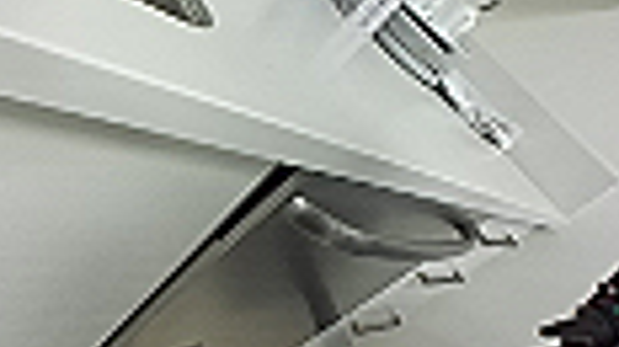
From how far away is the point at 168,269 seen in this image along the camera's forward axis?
0.566m

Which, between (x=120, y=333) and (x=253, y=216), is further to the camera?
(x=120, y=333)

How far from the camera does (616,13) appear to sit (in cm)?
135.4

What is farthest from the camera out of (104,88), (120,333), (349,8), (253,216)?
(349,8)

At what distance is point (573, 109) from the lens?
54.71 inches

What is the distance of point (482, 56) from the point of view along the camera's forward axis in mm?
1490

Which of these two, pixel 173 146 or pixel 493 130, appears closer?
pixel 173 146

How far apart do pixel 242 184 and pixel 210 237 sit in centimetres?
11.0

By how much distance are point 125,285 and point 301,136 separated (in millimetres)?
293

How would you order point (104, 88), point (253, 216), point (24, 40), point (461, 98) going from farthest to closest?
point (461, 98) > point (253, 216) > point (104, 88) > point (24, 40)

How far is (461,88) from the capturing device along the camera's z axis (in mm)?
1269

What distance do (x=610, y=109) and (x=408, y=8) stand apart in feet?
2.111

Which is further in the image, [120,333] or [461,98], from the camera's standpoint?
[461,98]

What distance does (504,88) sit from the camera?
145.0 cm

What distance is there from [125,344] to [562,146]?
1223 millimetres

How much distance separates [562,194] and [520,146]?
169 mm

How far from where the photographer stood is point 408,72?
3.741 feet

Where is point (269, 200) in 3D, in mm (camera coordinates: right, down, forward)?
(-44, 29, 525)

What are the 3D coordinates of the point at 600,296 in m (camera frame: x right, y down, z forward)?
(0.391, 0.166, 0.692)

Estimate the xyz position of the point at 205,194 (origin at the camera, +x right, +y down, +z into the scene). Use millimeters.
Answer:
(-105, 21, 482)

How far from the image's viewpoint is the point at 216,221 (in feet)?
1.745

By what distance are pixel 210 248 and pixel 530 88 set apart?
47.32 inches

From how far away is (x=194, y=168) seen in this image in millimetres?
442
